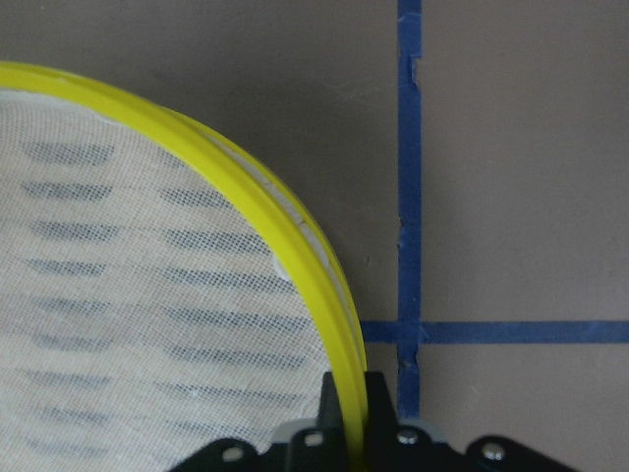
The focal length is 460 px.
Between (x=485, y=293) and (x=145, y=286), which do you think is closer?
(x=145, y=286)

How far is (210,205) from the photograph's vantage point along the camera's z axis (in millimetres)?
150

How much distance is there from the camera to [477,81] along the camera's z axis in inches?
7.60

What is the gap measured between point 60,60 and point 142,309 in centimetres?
12.2

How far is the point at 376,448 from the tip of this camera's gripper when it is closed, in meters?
0.049

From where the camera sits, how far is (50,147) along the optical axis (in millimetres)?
150

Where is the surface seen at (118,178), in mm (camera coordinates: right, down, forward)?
(-66, -19, 152)

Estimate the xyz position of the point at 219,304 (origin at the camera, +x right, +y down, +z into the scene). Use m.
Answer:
(-0.034, 0.024, 0.159)

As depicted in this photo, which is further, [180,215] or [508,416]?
[508,416]

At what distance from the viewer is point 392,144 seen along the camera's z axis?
0.647 feet

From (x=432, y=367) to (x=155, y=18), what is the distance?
19.6 cm

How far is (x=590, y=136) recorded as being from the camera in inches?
7.59

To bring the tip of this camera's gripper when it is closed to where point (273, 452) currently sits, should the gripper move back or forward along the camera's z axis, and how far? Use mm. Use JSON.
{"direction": "back", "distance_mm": 46}

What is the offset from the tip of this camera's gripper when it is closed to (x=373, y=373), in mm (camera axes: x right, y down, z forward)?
(8, -11, -3)

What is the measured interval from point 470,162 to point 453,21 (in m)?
0.059

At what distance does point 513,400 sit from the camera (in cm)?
20.4

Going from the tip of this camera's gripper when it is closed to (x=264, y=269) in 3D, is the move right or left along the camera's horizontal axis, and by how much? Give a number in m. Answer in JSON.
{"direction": "left", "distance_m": 0.029}

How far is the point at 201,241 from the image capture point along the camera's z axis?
154mm

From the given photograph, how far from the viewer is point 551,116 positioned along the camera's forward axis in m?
0.193

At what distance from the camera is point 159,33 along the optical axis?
0.198 m

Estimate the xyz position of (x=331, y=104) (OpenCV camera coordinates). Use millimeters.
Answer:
(7, -57, 197)

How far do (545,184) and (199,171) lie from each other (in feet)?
0.492

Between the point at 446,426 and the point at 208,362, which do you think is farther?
the point at 446,426

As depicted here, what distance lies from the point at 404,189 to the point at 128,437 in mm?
147

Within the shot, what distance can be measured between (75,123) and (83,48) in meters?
0.076
